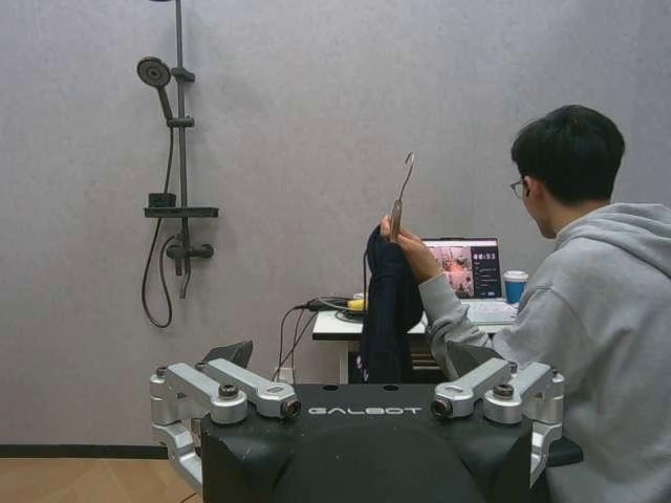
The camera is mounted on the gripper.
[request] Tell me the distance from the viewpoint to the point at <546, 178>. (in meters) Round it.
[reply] 0.81m
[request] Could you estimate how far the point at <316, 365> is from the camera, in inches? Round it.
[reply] 69in
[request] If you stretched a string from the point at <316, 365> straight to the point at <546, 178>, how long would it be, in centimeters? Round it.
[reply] 124cm
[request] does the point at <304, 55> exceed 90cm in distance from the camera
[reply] yes
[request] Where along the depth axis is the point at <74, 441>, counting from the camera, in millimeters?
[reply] 1857mm
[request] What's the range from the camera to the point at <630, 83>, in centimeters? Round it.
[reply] 159cm
